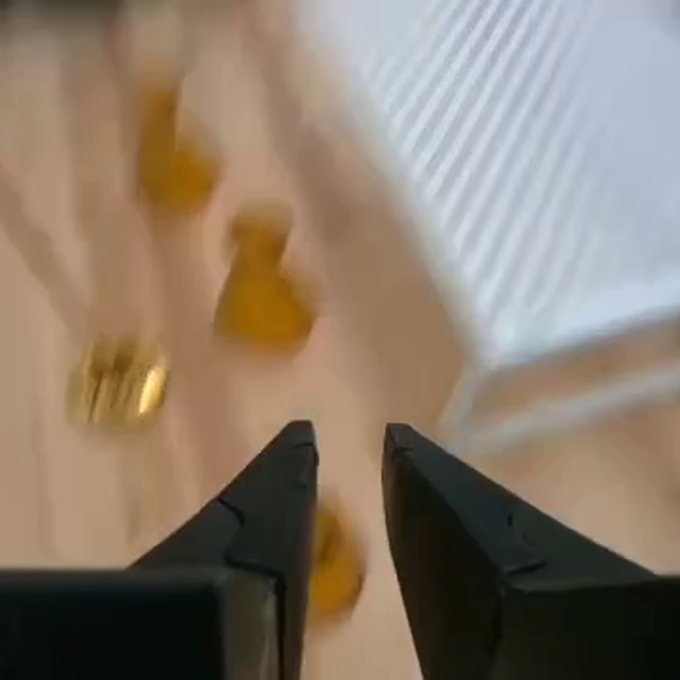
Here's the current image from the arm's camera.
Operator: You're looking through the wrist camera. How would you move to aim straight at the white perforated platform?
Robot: 0.148 m to the right, 0.018 m up
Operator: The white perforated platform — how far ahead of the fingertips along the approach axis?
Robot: 0.203 m
